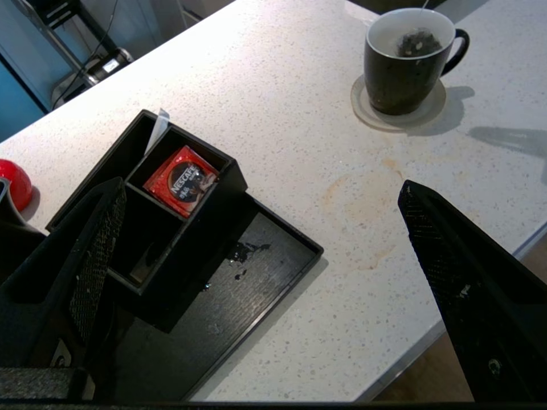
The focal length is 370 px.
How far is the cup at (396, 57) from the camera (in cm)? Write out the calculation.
Physical size ≈ 9.0 cm
Edges: (364, 45), (441, 74)
Size in pixels = √((441 − 364)² + (74 − 45)²) = 82 px
Distance from the camera = focal length × physical size ÷ size in pixels = 370 × 9.0 ÷ 82 = 40.6 cm
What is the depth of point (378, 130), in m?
0.46
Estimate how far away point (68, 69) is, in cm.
163.9
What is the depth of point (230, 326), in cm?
37.3
